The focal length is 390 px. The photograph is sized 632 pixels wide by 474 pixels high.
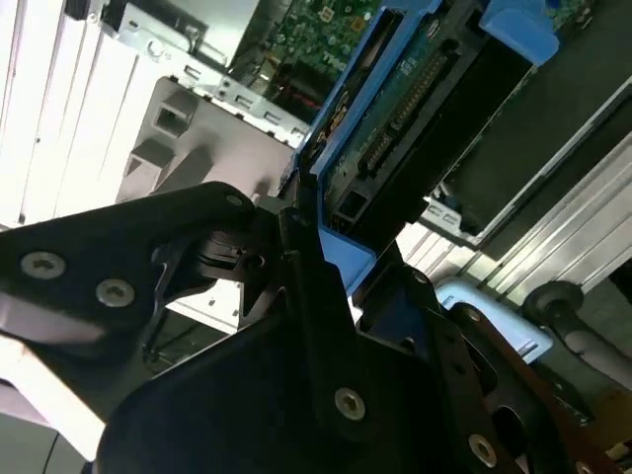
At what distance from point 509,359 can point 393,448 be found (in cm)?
5.3

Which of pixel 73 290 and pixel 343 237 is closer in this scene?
pixel 73 290

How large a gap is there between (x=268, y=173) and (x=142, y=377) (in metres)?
0.421

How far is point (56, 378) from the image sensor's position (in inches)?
2.37

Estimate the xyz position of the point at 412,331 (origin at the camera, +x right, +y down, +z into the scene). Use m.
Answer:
(0.025, 0.025, 0.102)

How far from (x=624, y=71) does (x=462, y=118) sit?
10.54 inches

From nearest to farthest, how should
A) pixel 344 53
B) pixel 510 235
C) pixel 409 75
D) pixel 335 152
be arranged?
1. pixel 409 75
2. pixel 335 152
3. pixel 510 235
4. pixel 344 53

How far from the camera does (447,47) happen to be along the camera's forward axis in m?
0.101

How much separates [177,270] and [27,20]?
18.27 inches

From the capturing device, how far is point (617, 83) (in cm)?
27.8

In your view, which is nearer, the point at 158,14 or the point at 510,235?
the point at 158,14

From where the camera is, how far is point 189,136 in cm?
45.3

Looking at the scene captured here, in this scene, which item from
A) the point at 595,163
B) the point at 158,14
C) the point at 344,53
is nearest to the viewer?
the point at 158,14

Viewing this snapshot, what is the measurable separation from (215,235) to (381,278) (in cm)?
6.0

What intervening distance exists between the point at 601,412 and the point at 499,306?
1952mm

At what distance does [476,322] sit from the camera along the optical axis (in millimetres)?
115

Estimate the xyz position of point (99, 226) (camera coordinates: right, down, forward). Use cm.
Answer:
(-4.3, -0.2, 7.8)

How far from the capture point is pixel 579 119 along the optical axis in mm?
288

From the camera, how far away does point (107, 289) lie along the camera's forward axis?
2.64 inches

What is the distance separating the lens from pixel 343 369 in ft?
0.225

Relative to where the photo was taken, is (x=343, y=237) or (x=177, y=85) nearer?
(x=343, y=237)

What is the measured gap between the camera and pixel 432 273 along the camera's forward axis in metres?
0.553

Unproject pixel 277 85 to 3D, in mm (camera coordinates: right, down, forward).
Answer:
(-28, -116, 304)
